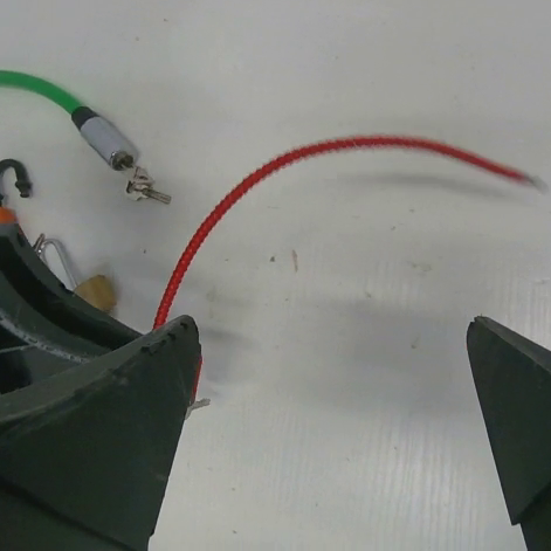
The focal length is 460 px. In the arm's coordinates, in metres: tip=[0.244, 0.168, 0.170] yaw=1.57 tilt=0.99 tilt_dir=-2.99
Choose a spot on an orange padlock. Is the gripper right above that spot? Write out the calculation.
Orange padlock: pixel (2, 212)
Going straight down, the gripper lands at: (390, 320)
Gap right in the picture ≈ -0.305 m
Gap up in the picture ≈ 0.085 m
Picture right, in the arm's axes = (cos(yaw), sin(yaw)) = (cos(1.57), sin(1.57)) = (0.001, 1.000)
Picture up, in the arm's axes = (-sin(yaw), cos(yaw)) = (-1.000, 0.001)
Move = gap right × picture right + gap up × picture up = -0.305 × (0.001, 1.000) + 0.085 × (-1.000, 0.001) = (-0.085, -0.305) m
New position = tip + move = (0.244, 0.168) + (-0.085, -0.305) = (0.159, -0.137) m
Distance to move = √((-0.085)² + (-0.305)²) = 0.317 m
Lined up (within 0.02 m)? 0.317 ≥ 0.02, so no
